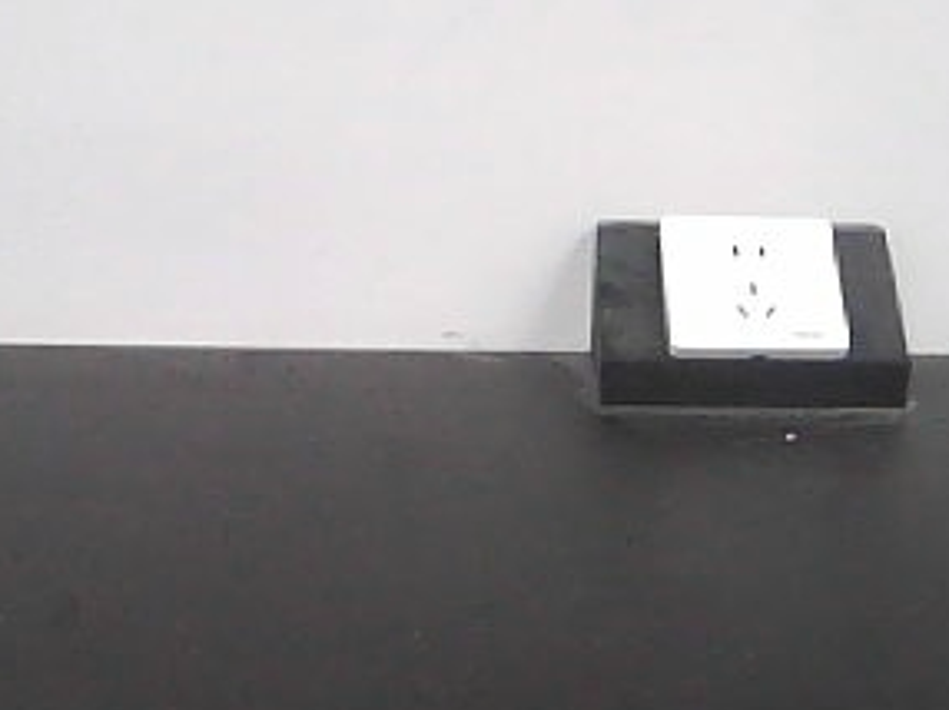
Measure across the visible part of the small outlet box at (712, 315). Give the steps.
True size ≈ 14.5 cm
Opposite edges: (595, 315), (900, 315)
Size in pixels = 900 - 595 = 305 px
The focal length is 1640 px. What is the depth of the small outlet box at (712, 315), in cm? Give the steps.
Depth = focal length · true size / size in pixels = 1640 · 14.5 / 305 = 78.0 cm
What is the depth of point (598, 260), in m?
0.793
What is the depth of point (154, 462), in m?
0.666
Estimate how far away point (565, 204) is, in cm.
80.8
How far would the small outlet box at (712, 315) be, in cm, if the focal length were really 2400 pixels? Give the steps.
Depth = focal length · true size / size in pixels = 2400 · 14.5 / 305 = 114.1 cm
